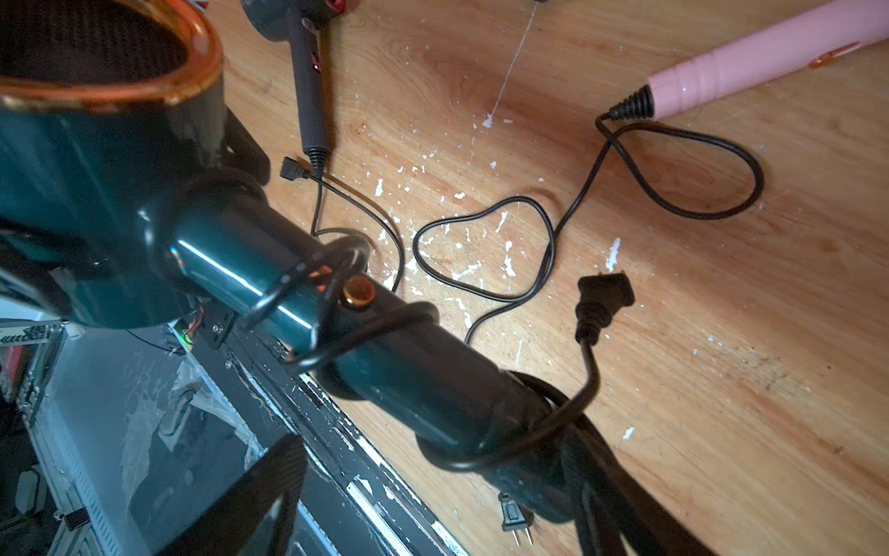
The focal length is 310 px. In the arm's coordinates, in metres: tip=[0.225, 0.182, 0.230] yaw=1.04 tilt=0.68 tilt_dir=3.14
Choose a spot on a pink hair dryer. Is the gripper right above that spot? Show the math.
Pink hair dryer: at (690, 85)
Spot straight below the gripper: (441, 444)
Offset right in the image ~ 0.131 m
Offset up in the image ~ 0.198 m
Image right, in the arm's axes = (cos(yaw), sin(yaw)) = (cos(1.04), sin(1.04)) = (0.506, 0.862)
Image up, in the arm's axes = (-sin(yaw), cos(yaw)) = (-0.862, 0.506)
Move = offset right * image right + offset up * image up = 0.131 * (0.506, 0.862) + 0.198 * (-0.862, 0.506) = (-0.104, 0.213) m
New position = tip + move = (0.225, 0.182) + (-0.104, 0.213) = (0.121, 0.395) m
Distance to move = sqrt((-0.104)**2 + 0.213**2) = 0.237 m
Lined up (within 0.02 m)? 0.237 >= 0.02, so no
